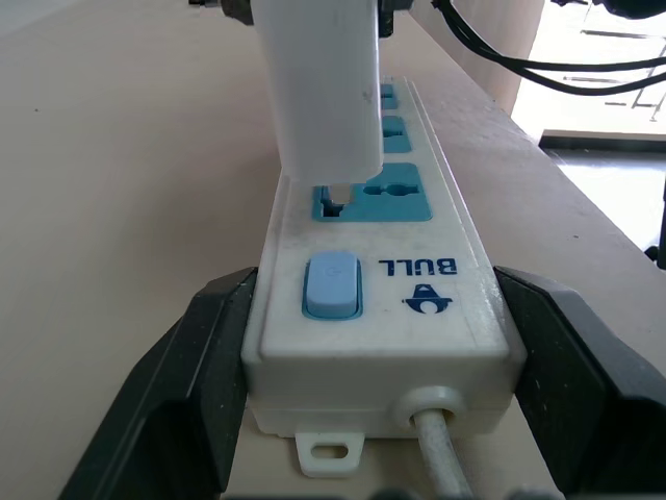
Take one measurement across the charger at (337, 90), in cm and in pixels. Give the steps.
Real size: about 2.1 cm
Opposite edges: (271, 93), (379, 89)
Apparent size = sqrt((379 - 271)^2 + (93 - 89)^2) = 108 px
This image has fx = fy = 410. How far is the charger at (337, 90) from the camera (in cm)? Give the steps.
Distance from the camera = focal length * real size / apparent size = 410 * 2.1 / 108 = 8.0 cm
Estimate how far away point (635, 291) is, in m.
0.148
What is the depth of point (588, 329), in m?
0.069
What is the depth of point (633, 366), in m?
0.063
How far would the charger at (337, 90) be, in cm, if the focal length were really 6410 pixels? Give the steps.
Distance from the camera = focal length * real size / apparent size = 6410 * 2.1 / 108 = 124.6 cm
